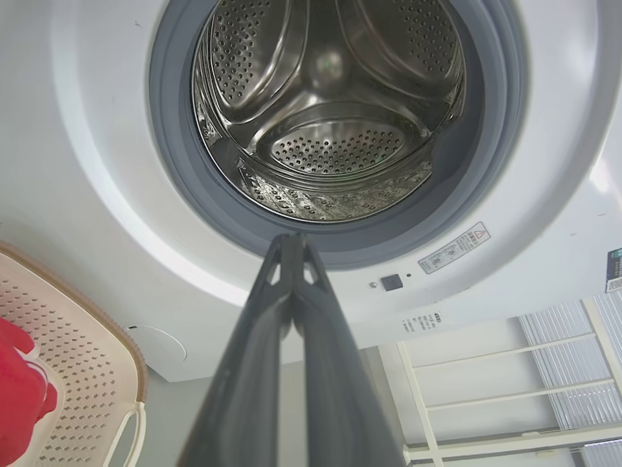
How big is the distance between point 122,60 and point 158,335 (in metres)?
0.39

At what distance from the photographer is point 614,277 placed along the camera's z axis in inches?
14.04

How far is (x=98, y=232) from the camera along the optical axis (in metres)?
0.37

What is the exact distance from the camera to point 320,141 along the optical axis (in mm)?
721

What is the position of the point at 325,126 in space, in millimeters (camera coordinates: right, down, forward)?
(31, -236, 698)

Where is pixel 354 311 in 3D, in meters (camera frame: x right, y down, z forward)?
(0.057, 0.102, 0.430)

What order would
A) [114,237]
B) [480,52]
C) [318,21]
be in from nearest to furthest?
[480,52], [114,237], [318,21]

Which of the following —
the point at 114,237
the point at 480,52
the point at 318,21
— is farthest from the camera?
the point at 318,21

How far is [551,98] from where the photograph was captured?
268 millimetres

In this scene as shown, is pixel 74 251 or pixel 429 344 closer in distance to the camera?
pixel 74 251

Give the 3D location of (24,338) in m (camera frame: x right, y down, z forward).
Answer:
(-0.354, 0.130, 0.372)

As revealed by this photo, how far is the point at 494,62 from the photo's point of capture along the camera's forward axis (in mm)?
255

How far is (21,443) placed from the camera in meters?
0.30

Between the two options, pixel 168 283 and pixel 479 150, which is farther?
pixel 168 283

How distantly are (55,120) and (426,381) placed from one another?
80.06 inches

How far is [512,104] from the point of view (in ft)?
0.89

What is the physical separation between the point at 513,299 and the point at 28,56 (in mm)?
557

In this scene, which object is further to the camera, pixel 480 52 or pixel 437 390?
pixel 437 390

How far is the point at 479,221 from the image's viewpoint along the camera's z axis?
346mm

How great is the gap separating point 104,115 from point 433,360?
1.97 metres

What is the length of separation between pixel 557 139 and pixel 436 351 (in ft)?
5.90

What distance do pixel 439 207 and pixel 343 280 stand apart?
14.7 cm

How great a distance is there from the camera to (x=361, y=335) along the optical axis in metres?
0.44
